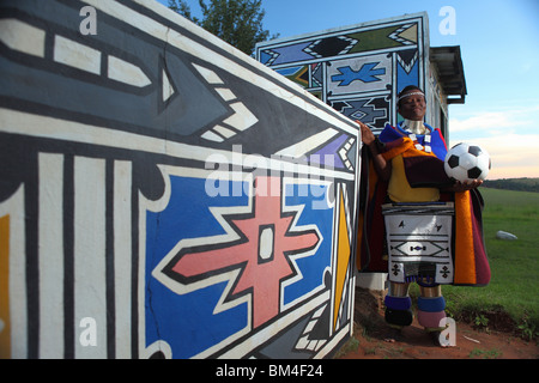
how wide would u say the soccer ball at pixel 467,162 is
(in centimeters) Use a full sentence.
Width-wise, the soccer ball at pixel 467,162 comes in at 24 cm.
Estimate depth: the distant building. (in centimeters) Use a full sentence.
The picture puts the distant building at a depth of 450 cm.
